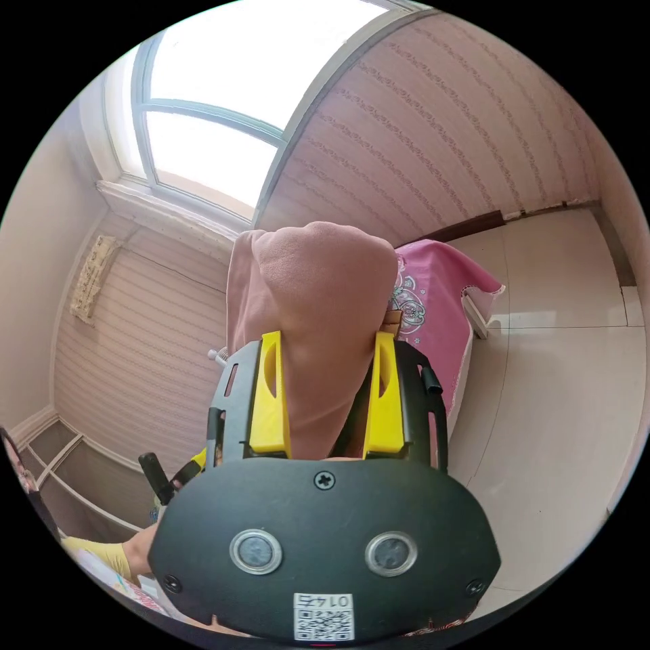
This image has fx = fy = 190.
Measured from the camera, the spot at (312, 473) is 0.05 m away.
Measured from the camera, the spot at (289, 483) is 0.04 m away.
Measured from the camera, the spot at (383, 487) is 0.04 m away.
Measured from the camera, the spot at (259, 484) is 0.04 m away.
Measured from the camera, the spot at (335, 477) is 0.05 m away.
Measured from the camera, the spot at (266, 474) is 0.05 m away.
